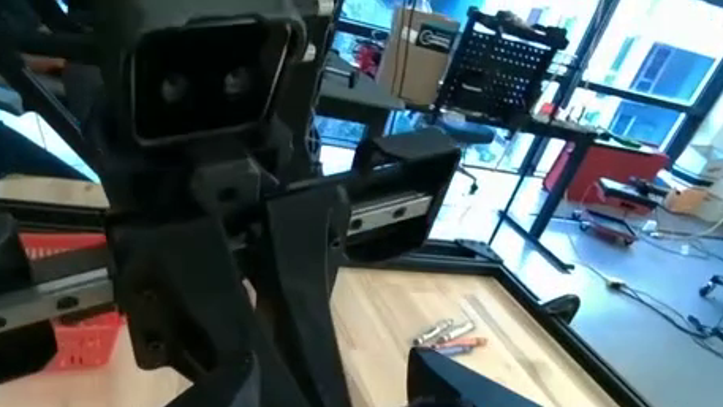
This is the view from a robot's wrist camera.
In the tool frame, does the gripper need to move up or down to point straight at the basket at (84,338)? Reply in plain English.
Move the gripper down.
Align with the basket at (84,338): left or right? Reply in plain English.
Left, as far as I can tell.
